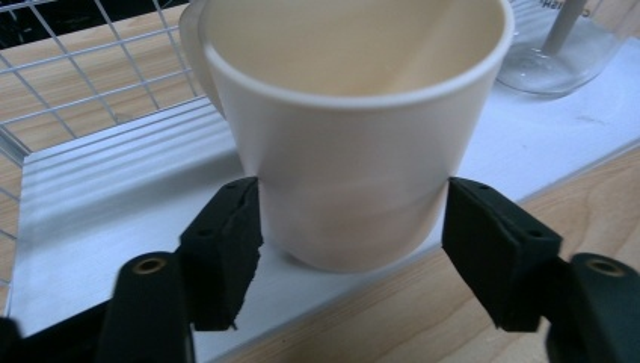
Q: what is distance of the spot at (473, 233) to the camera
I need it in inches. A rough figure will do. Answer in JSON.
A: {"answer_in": 3}
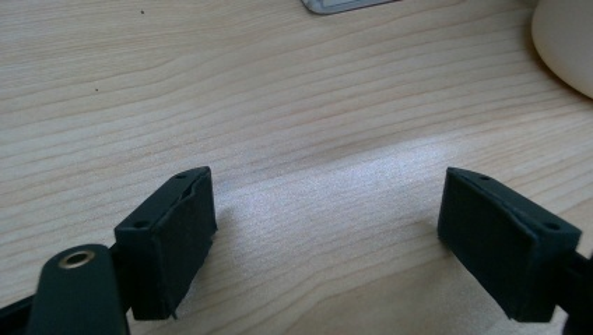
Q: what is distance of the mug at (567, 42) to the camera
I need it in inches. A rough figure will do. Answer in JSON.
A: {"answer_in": 5}
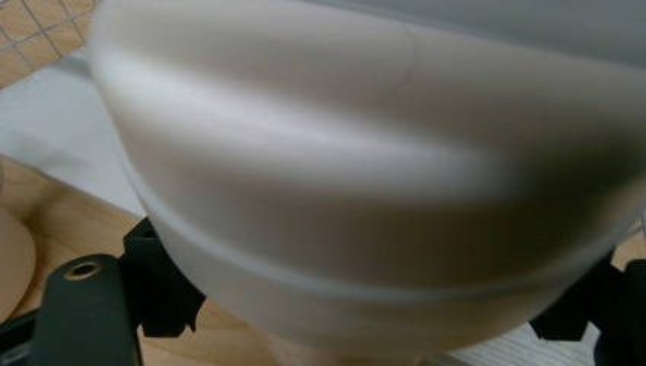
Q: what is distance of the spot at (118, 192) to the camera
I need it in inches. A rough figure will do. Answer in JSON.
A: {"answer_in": 7}
